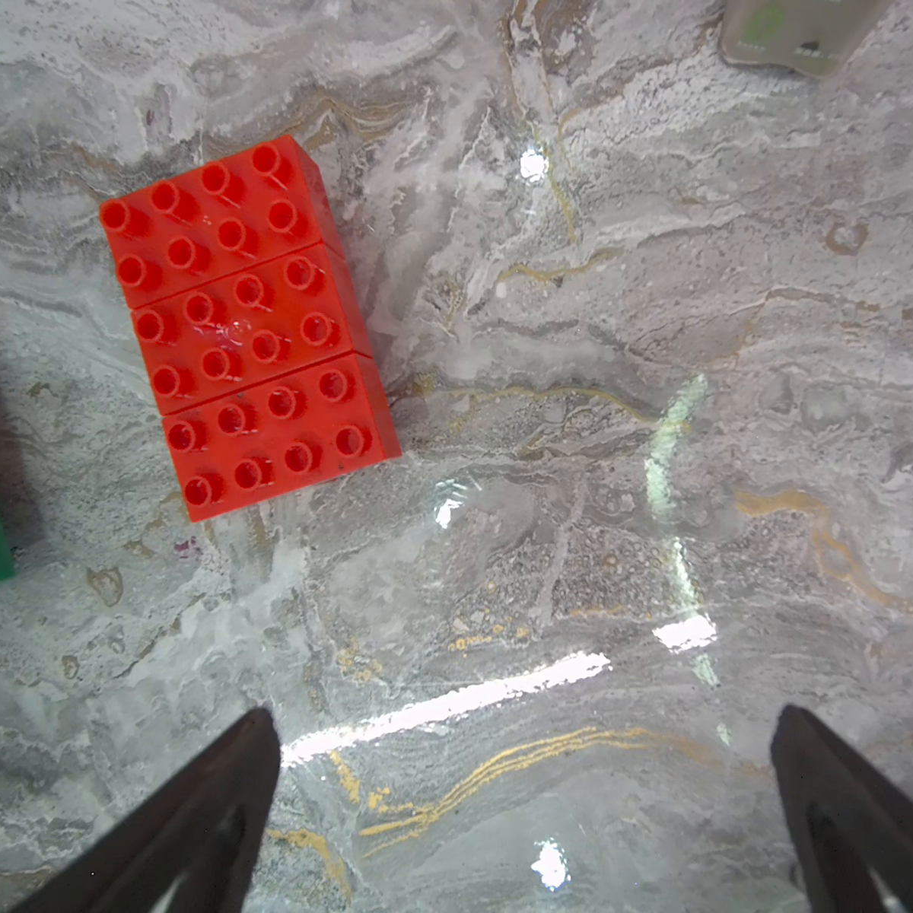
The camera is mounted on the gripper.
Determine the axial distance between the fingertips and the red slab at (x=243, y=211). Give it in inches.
4.2 inches
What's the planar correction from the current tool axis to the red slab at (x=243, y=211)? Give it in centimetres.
Left: 8.6 centimetres and up: 7.8 centimetres
